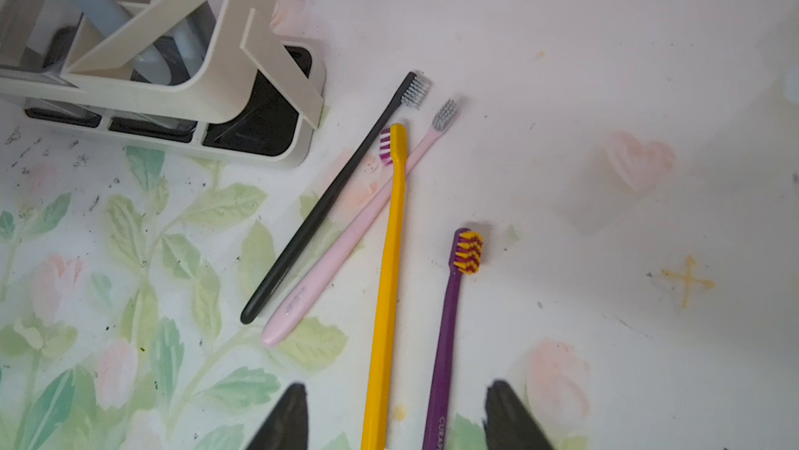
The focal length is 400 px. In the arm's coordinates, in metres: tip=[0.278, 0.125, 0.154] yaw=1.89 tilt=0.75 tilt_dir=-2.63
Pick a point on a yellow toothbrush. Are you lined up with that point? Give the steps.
Yellow toothbrush: pixel (392, 143)
Going straight down, the gripper lands at: (442, 333)
Offset right in the picture ≈ -0.029 m
Offset up in the picture ≈ 0.106 m
Picture right, in the arm's axes = (cos(yaw), sin(yaw)) = (cos(1.89), sin(1.89)) = (-0.314, 0.949)
Picture up, in the arm's axes = (-sin(yaw), cos(yaw)) = (-0.949, -0.314)
Move = offset right × picture right + offset up × picture up = -0.029 × (-0.314, 0.949) + 0.106 × (-0.949, -0.314) = (-0.091, -0.061) m
Goal = tip + move = (0.278, 0.125) + (-0.091, -0.061) = (0.187, 0.064) m
Distance to move = √((-0.091)² + (-0.061)²) = 0.110 m
Lined up (within 0.02 m)? 0.110 ≥ 0.02, so no
